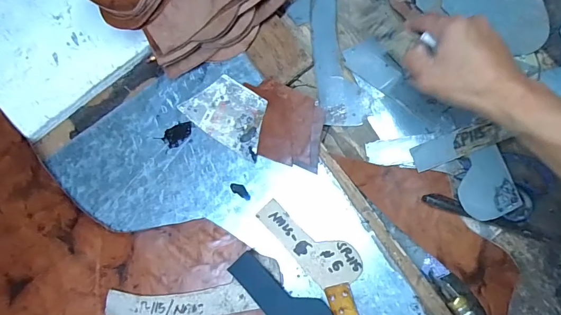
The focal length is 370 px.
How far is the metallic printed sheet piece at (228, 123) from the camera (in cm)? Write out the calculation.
Opposite edges: (177, 106), (257, 158)
Actual span ≈ 11.6 cm
Apparent span = √((257 − 177)² + (158 − 106)²) = 95 px
Distance from the camera = focal length × actual span ÷ apparent span = 370 × 11.6 ÷ 95 = 45.2 cm
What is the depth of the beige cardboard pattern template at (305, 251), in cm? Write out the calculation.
Opposite edges: (270, 200), (352, 282)
Actual span ≈ 13.0 cm
Apparent span = √((352 − 270)² + (282 − 200)²) = 116 px
Distance from the camera = focal length × actual span ÷ apparent span = 370 × 13.0 ÷ 116 = 41.5 cm
